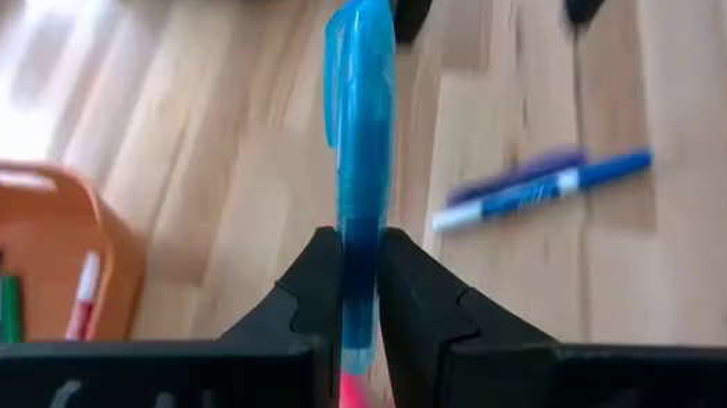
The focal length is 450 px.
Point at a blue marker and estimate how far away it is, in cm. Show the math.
Position in the image: (558, 185)
Edges: (433, 224), (650, 155)
Span in the image = √((650 − 433)² + (224 − 155)²) = 228 px
Real span ≈ 13.5 cm
Depth = focal length × real span / span in the image = 450 × 13.5 / 228 = 26.6 cm
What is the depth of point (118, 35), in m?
0.373
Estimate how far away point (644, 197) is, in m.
0.267
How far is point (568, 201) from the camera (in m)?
0.272
